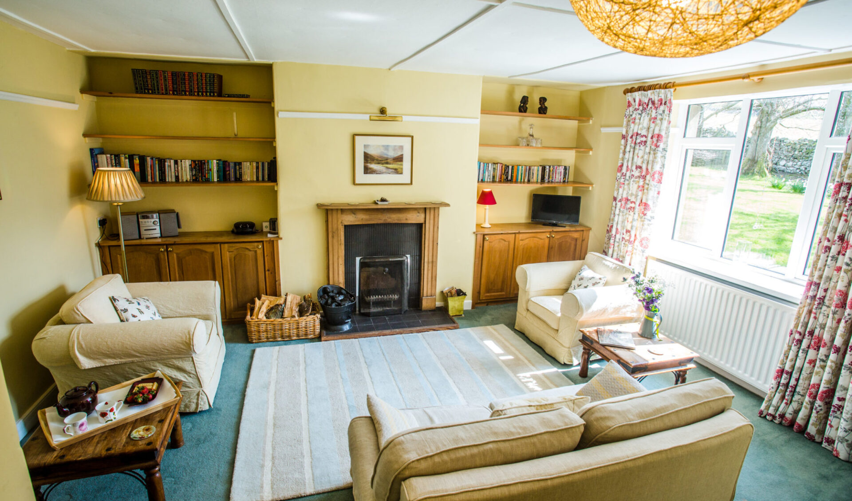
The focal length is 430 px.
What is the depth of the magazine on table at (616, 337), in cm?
317.8
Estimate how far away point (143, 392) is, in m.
2.281
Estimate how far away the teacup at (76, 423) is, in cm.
200.4
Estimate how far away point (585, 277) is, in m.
3.988
